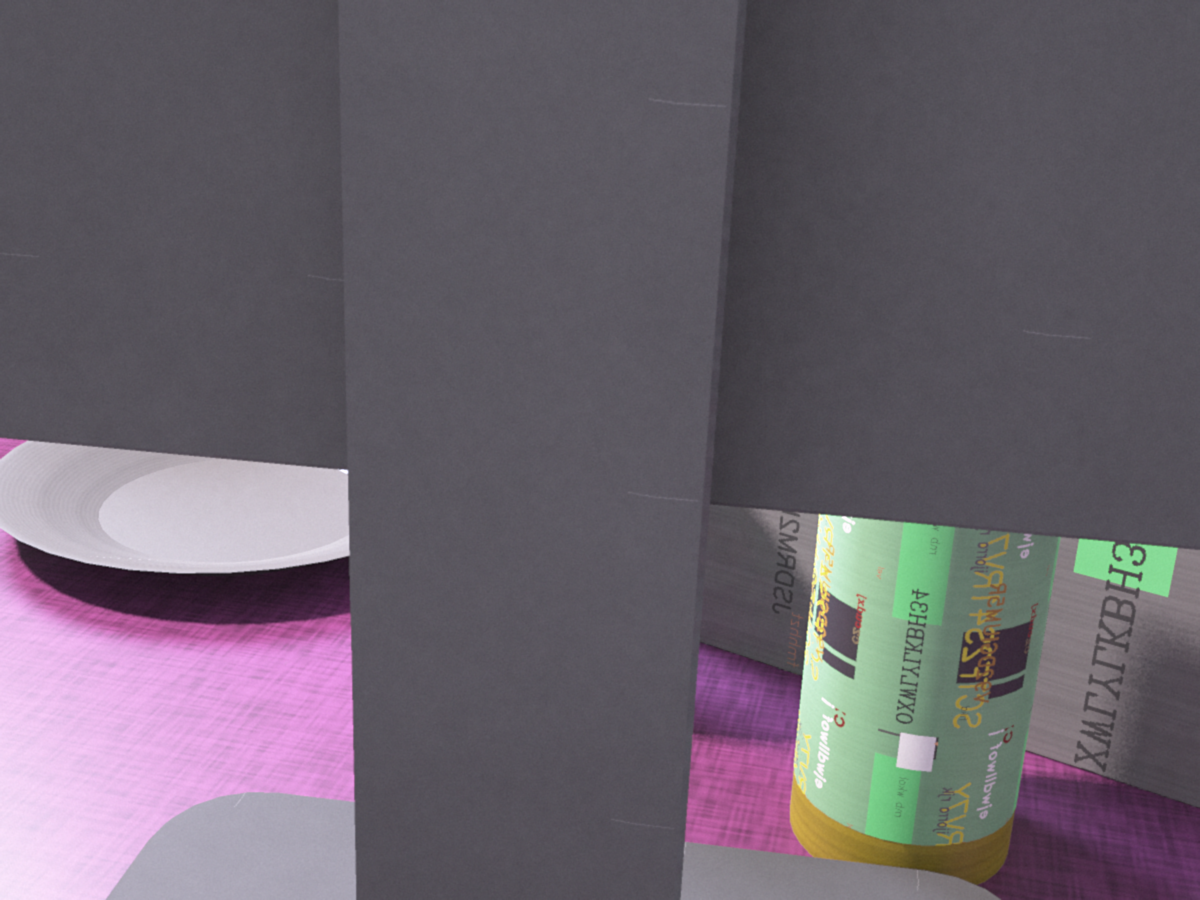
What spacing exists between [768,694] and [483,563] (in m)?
0.26

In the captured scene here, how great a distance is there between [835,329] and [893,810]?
0.18 metres

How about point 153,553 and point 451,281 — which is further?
point 153,553

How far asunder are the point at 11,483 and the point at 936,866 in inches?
14.67

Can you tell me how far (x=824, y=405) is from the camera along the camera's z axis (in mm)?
241

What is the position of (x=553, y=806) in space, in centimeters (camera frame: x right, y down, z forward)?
(-0.8, 5.9, 24.4)

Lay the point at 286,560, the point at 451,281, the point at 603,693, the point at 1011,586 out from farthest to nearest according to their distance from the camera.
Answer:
the point at 286,560
the point at 1011,586
the point at 603,693
the point at 451,281

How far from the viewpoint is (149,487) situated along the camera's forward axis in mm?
595

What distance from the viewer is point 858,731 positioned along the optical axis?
36.8cm

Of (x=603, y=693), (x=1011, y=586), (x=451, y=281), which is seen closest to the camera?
(x=451, y=281)

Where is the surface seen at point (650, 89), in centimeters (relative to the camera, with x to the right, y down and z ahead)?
(0.7, -4.9, 20.2)

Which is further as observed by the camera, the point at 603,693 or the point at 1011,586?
the point at 1011,586

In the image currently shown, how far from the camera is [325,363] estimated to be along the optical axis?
25.1 centimetres

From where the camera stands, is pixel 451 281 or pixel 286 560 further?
pixel 286 560

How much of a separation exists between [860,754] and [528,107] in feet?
0.72

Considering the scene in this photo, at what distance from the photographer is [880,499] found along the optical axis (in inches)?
9.66

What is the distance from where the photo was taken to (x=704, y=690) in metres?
0.47

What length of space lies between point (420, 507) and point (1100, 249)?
4.40 inches

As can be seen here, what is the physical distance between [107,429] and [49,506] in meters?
0.32

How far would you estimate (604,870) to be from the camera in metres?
0.25

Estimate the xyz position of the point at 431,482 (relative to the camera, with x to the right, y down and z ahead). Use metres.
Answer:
(-0.026, 0.005, 0.227)

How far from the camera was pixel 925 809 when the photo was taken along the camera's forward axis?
0.37 m

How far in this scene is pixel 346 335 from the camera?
0.723 ft
